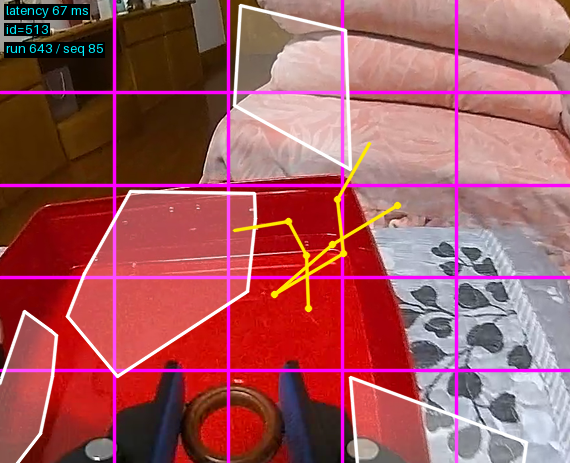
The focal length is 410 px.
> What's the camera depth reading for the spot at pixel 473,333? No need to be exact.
Approximately 25 centimeters
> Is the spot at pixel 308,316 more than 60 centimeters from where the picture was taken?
No
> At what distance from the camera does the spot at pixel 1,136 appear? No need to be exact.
Approximately 131 centimeters
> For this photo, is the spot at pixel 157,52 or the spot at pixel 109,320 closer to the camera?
The spot at pixel 109,320
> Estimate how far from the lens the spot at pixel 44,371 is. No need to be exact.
Approximately 24 centimeters
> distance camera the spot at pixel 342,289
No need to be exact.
Approximately 29 centimeters
